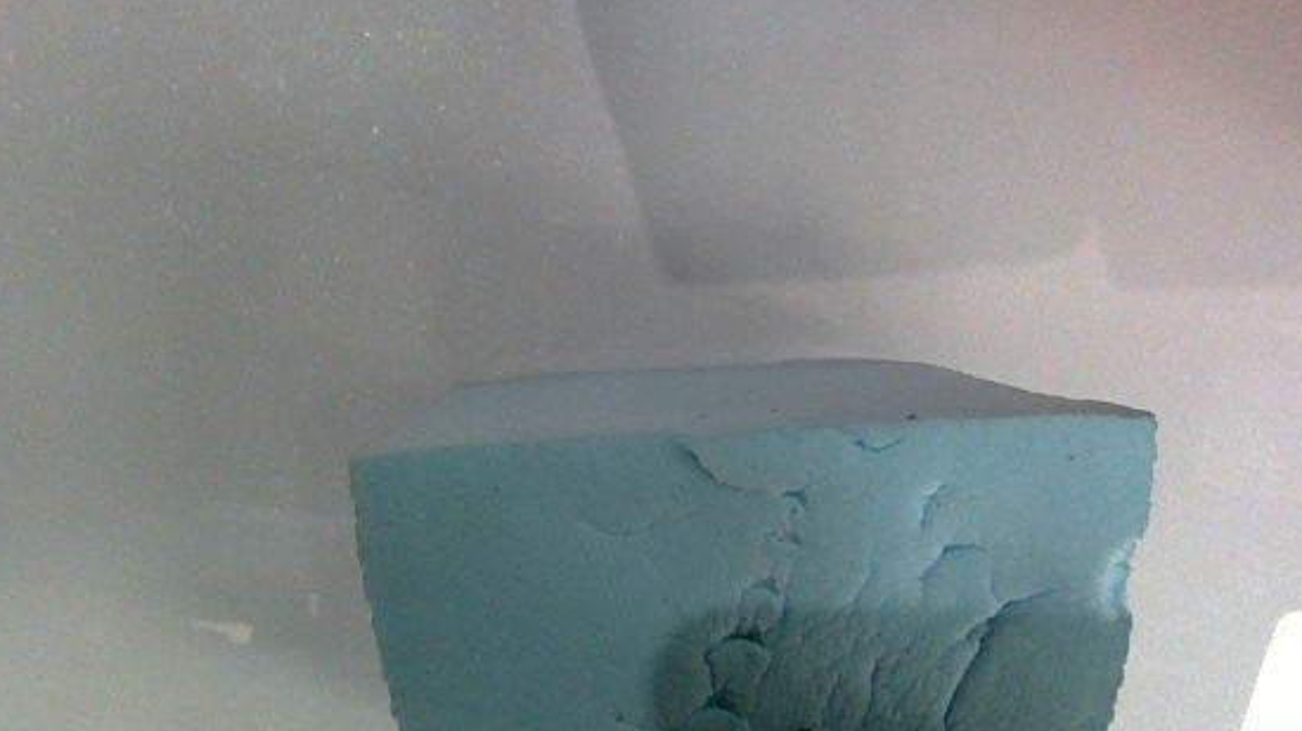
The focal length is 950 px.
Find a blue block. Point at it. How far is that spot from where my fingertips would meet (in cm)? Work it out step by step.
Where the fingertips would meet: at (728, 707), depth ~ 10.0 cm
Blue block: at (756, 644), depth ~ 7.3 cm
Forward = object depth - fingertip depth = 7.3 - 10.0 = -2.7 cm
Right of the fingertips ~ 0.0 cm
Down from the fingertips ~ -1.1 cm
Distance = sqrt(forward**2 + right**2 + down**2) = sqrt((-2.7)**2 + 0.0**2 + (-1.1)**2) = 2.9 cm
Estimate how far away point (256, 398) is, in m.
0.15
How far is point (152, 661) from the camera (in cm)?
15.7
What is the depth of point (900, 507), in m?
0.07
